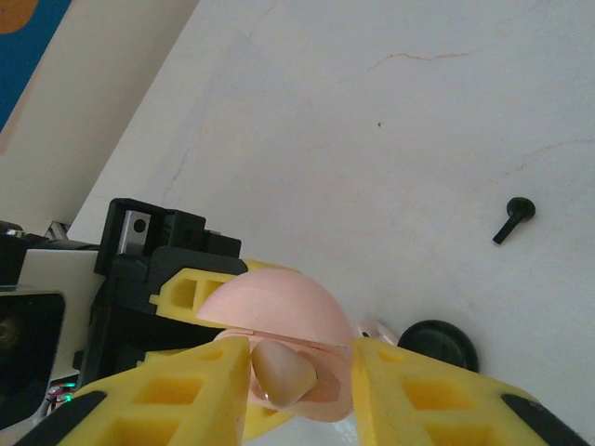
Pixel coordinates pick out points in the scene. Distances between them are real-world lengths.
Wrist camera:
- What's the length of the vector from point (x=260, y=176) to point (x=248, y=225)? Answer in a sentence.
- They're about 5.3 cm apart.
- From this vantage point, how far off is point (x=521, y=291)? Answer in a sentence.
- It's roughly 21.9 cm from the lens.
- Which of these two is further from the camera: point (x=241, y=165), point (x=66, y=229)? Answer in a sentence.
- Point (x=66, y=229) is more distant.
